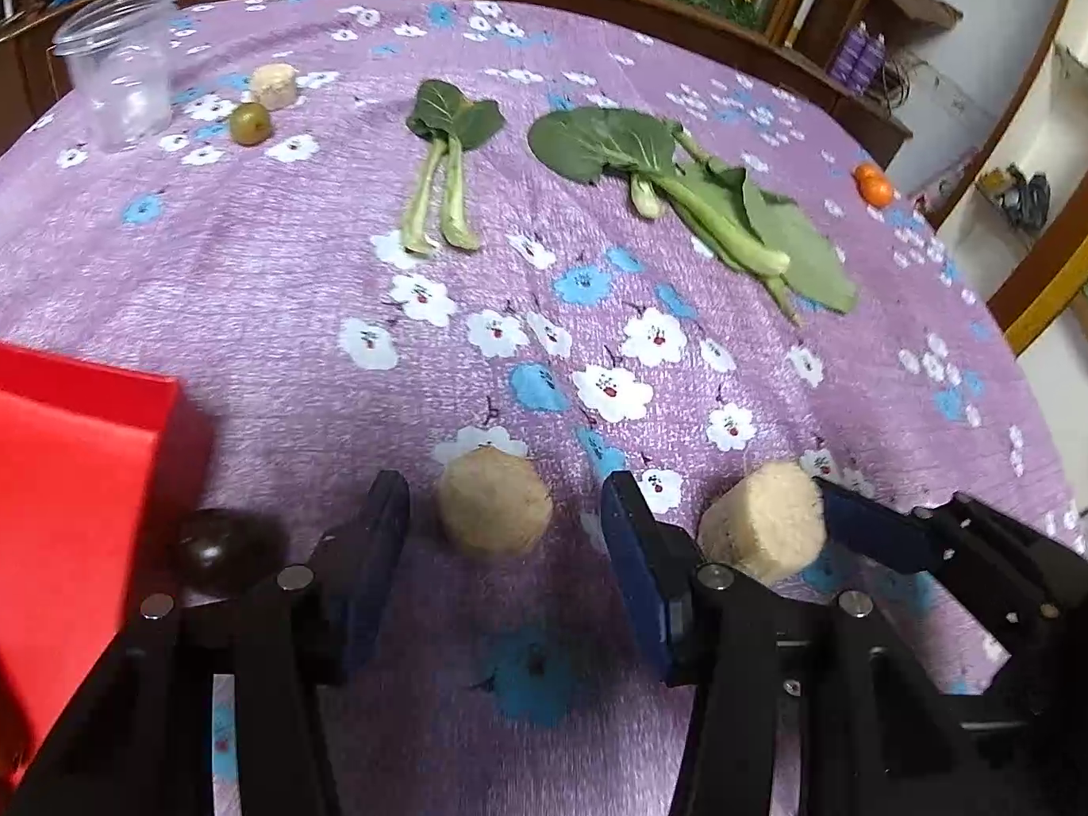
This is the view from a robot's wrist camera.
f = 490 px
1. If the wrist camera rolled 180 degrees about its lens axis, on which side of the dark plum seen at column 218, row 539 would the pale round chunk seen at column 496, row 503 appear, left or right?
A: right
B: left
B
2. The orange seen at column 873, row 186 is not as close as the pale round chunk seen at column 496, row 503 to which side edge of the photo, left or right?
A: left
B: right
A
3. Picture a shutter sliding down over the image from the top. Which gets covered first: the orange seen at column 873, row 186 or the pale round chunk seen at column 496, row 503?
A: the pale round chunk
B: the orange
B
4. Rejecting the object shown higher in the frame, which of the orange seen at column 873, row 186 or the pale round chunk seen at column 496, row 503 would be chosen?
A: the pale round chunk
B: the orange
A
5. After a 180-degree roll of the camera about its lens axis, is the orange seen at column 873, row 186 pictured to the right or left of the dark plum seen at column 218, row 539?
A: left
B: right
A
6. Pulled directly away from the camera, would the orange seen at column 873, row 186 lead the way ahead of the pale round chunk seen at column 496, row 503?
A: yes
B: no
A
